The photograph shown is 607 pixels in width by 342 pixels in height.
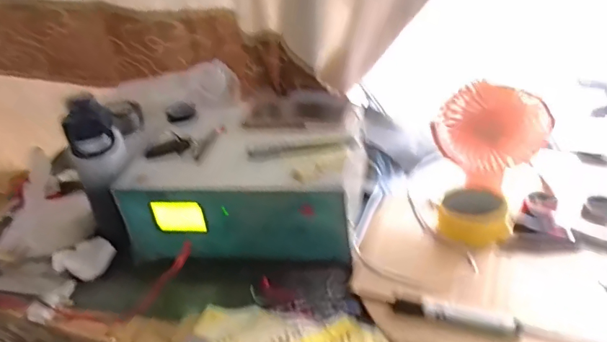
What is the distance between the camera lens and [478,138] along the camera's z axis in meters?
0.657

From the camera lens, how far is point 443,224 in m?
0.640

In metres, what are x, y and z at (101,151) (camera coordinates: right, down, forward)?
(-0.273, -0.027, 0.655)

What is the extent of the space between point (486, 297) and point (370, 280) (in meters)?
0.130

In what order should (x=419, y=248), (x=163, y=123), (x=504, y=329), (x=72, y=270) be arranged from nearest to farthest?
(x=504, y=329) < (x=419, y=248) < (x=72, y=270) < (x=163, y=123)

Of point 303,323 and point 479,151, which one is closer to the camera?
point 303,323

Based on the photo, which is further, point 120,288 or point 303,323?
point 120,288

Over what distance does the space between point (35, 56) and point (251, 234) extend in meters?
0.930

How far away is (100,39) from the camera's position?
119.4 cm

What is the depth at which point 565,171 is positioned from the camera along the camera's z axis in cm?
73.9

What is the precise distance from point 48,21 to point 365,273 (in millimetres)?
1062

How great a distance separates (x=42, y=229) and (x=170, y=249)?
218 millimetres

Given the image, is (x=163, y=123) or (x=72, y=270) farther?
(x=163, y=123)

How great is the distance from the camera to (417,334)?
1.667ft

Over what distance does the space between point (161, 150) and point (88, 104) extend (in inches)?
4.41

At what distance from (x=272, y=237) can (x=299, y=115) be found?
1.514 feet

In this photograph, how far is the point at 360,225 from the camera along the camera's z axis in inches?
27.23

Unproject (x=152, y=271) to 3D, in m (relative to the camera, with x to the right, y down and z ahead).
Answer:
(-0.214, 0.143, 0.688)

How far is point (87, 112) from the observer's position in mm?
650

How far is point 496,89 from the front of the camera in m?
0.625

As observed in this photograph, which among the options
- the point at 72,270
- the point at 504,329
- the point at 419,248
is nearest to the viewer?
the point at 504,329

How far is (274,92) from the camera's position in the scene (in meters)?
1.034

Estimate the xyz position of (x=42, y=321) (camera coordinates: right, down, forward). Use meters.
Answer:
(-0.333, 0.192, 0.617)
